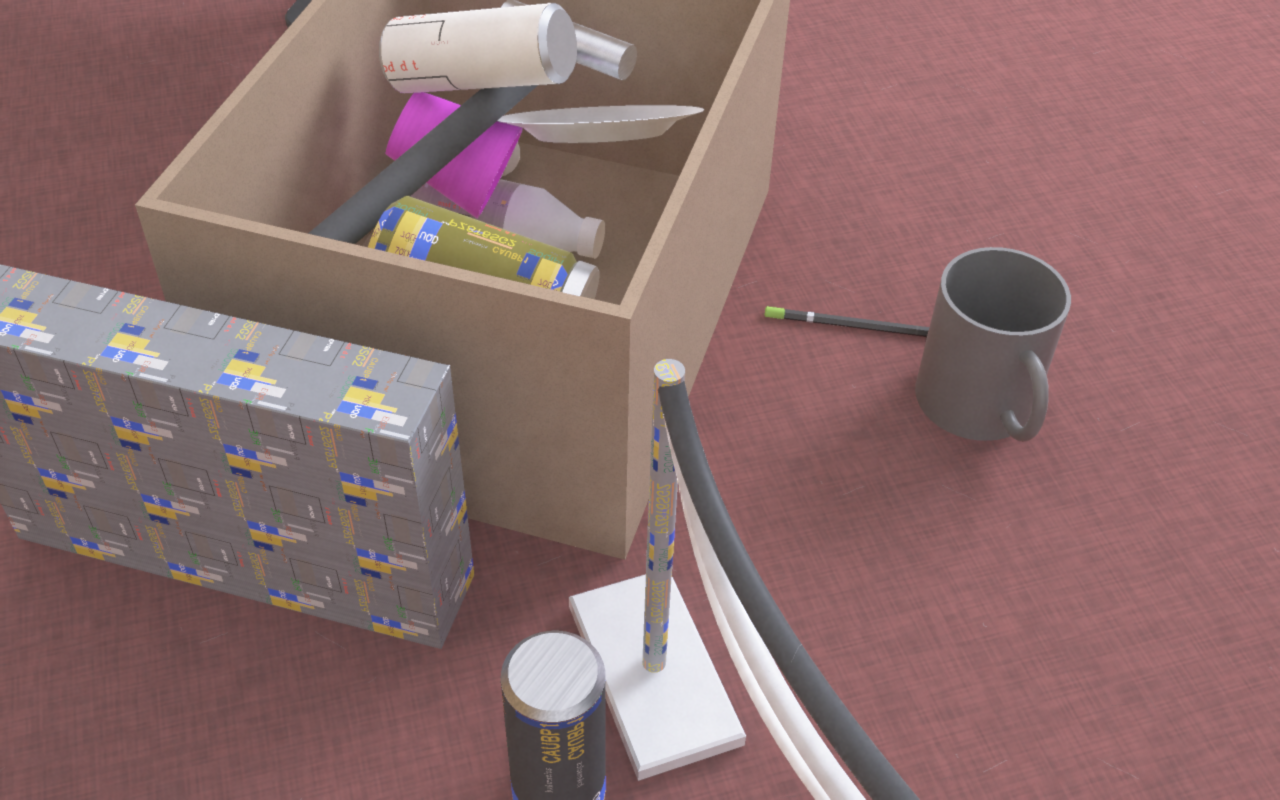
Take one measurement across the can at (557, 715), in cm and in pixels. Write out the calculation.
Physical size ~ 5.1 cm
Endpoints: (504, 715), (605, 715)
Size in the image = 605 - 504 = 101 px
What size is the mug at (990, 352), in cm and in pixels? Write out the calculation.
Physical size ~ 13.5 cm
Endpoints: (972, 438), (1013, 250)
Size in the image = sqrt((1013 - 972)**2 + (438 - 250)**2) = 192 px
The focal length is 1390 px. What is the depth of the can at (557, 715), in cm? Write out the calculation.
Depth = focal length * physical size / size in the image = 1390 * 5.1 / 101 = 70.2 cm
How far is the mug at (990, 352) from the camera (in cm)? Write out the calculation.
Depth = focal length * physical size / size in the image = 1390 * 13.5 / 192 = 97.7 cm
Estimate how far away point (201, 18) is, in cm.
132.7
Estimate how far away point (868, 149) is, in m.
1.211
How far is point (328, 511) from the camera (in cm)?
78.4
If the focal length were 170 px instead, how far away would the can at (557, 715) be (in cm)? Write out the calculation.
Depth = focal length * physical size / size in the image = 170 * 5.1 / 101 = 8.6 cm
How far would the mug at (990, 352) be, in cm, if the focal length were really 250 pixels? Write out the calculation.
Depth = focal length * physical size / size in the image = 250 * 13.5 / 192 = 17.6 cm
